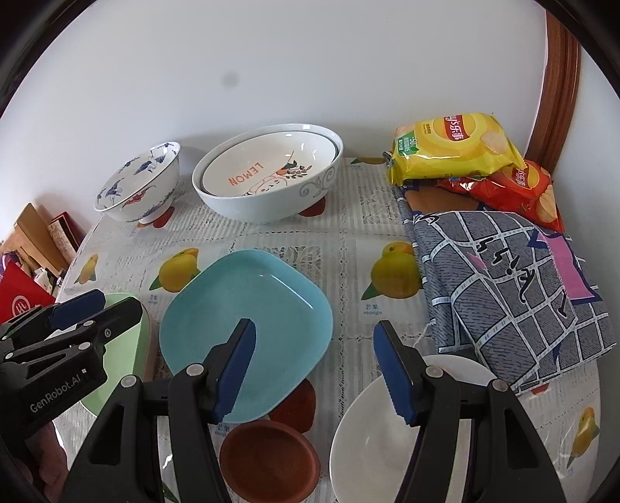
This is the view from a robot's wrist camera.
| distant one of point (276, 360), point (384, 72) | Point (384, 72) |
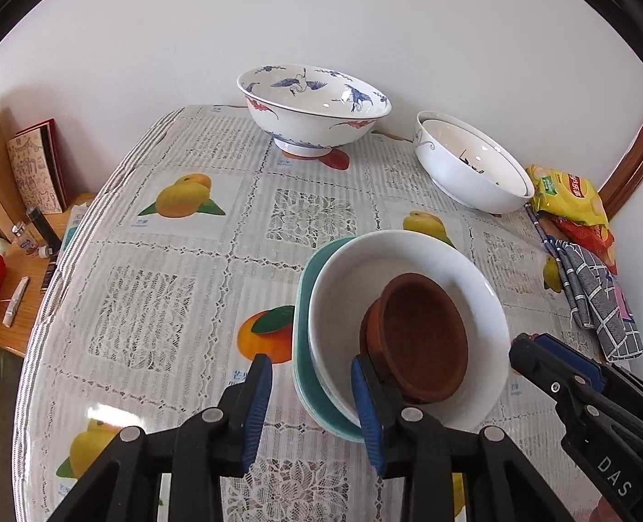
| distant one of point (99, 205), point (444, 284) | Point (99, 205) |
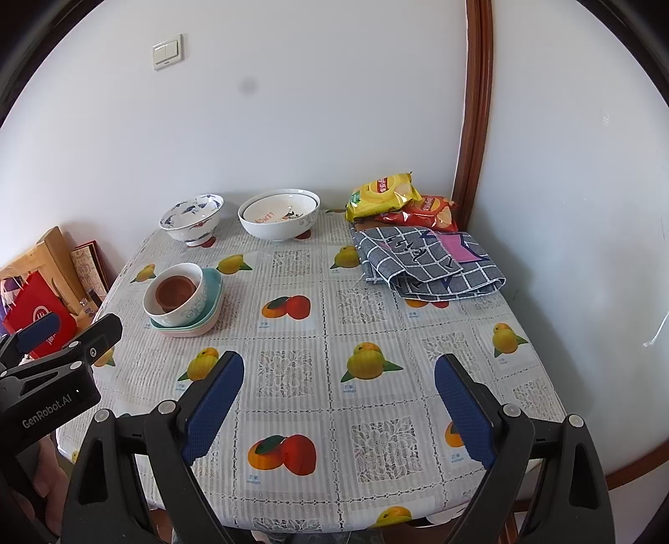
| distant one of point (308, 355), point (414, 484) | Point (308, 355) |
